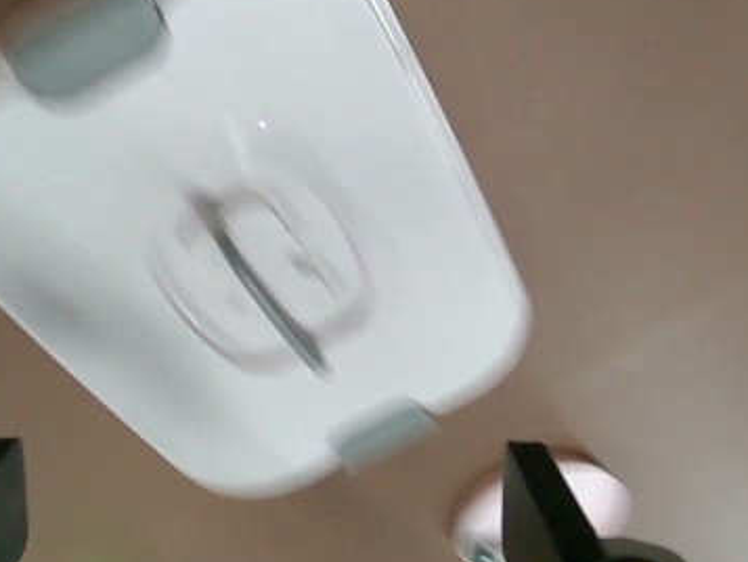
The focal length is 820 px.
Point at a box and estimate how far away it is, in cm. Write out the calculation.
Position in the image: (214, 189)
Edge pixels: (23, 331), (439, 105)
Apparent size = sqrt((439 - 23)**2 + (331 - 105)**2) = 473 px
True size ~ 23.7 cm
Distance from the camera = focal length * true size / apparent size = 820 * 23.7 / 473 = 41.1 cm
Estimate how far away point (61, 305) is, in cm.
40.6
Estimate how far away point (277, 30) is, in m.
0.351
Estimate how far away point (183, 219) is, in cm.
39.4
